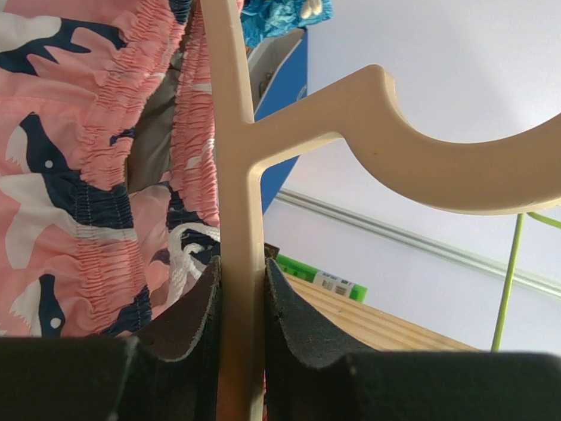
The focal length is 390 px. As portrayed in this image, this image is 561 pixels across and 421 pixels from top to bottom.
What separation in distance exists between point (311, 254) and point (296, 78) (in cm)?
52.8

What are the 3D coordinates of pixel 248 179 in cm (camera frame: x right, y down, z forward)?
(-1.0, -1.0, 12.0)

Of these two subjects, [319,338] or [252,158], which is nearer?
[319,338]

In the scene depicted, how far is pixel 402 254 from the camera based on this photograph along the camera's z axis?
107.7 cm

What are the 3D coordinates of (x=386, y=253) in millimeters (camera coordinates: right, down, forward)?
(284, 116, 1081)

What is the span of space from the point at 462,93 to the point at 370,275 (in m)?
0.532

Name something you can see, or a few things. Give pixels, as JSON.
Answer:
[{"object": "hanger", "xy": [411, 133]}]

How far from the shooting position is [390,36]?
2.059ft

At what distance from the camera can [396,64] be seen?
0.669 metres

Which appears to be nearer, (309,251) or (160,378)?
(160,378)

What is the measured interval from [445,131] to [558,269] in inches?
19.69

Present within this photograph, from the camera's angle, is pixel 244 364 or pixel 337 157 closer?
pixel 244 364

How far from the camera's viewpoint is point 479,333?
3.201ft

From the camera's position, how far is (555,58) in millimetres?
574

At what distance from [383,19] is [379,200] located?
0.507 metres

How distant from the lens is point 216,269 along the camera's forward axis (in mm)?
122

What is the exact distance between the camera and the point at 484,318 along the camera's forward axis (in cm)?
99.3

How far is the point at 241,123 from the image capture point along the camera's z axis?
0.400ft
